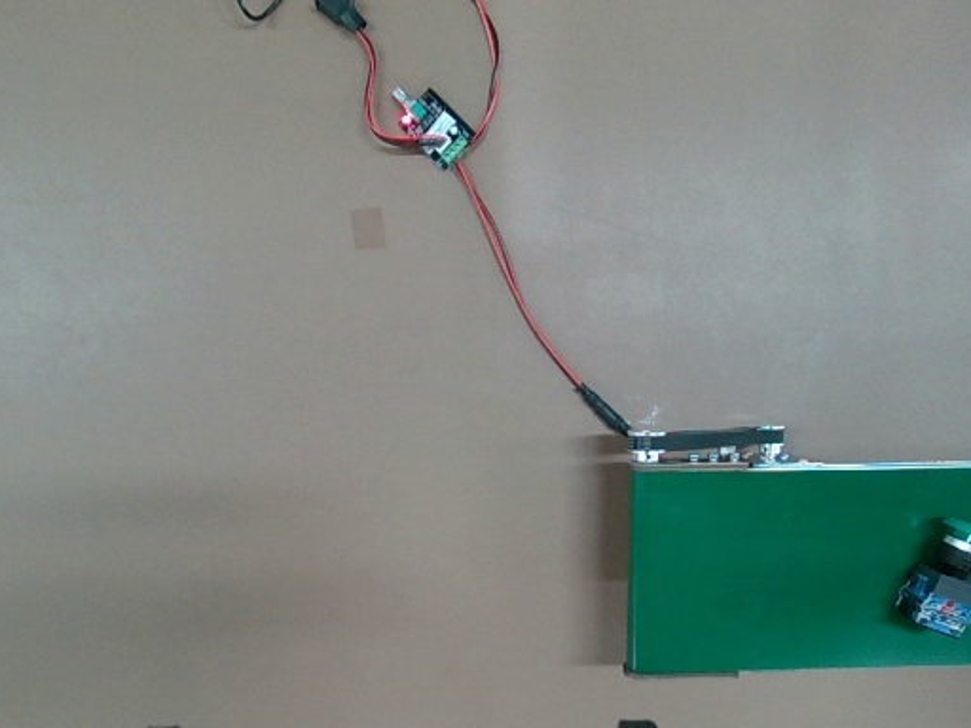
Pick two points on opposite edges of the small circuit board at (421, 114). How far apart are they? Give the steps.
Real size ≈ 6.8 cm
Edge pixels: (396, 89), (462, 154)
Size in the image = √((462 - 396)² + (154 - 89)²) = 93 px
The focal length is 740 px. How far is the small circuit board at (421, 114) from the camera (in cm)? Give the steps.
Depth = focal length · real size / size in the image = 740 · 6.8 / 93 = 54.1 cm
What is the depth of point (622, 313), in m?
0.563
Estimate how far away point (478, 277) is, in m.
0.558
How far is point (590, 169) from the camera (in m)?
0.547
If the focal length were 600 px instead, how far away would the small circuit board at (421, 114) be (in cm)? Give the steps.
Depth = focal length · real size / size in the image = 600 · 6.8 / 93 = 43.9 cm
